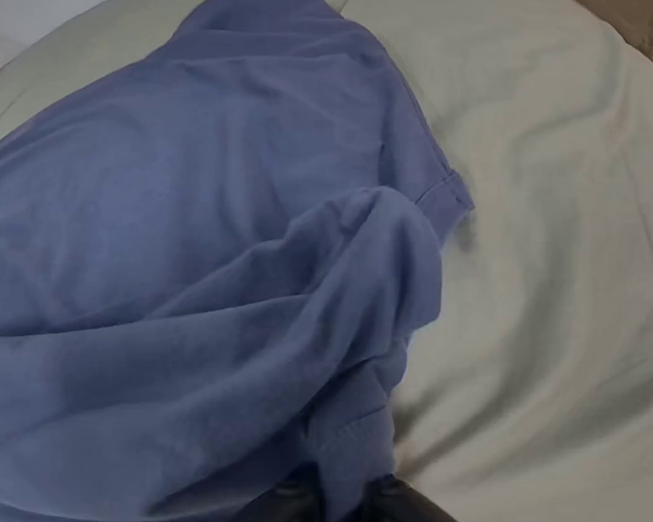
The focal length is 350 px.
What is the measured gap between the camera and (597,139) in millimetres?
183

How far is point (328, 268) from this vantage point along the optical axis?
5.58 inches

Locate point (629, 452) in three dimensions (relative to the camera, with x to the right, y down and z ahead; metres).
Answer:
(0.124, 0.071, 0.093)

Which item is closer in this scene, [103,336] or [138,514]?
[138,514]

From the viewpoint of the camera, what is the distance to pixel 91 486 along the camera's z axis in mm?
106

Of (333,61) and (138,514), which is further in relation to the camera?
(333,61)

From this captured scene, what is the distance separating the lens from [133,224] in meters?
0.178

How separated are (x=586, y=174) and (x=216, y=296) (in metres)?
0.208

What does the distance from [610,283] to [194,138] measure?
0.240 metres

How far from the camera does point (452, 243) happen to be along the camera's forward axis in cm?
14.9

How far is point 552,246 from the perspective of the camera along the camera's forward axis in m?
0.144

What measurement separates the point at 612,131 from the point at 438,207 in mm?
167

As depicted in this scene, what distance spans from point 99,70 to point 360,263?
0.402 meters

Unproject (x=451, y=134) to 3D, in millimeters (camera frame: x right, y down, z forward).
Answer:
(69, -73, 186)

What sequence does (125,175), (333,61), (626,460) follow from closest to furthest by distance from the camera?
(626,460) → (125,175) → (333,61)

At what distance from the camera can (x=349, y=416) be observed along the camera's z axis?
0.110 metres

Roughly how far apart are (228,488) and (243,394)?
1.43 inches

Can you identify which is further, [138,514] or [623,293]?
[623,293]

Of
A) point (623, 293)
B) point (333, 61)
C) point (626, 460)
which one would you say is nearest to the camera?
point (626, 460)

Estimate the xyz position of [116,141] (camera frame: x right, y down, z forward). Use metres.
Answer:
(-0.146, -0.090, 0.217)

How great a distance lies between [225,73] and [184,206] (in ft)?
0.400

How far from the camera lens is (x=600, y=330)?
122 mm

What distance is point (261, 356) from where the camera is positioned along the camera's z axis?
0.126 m
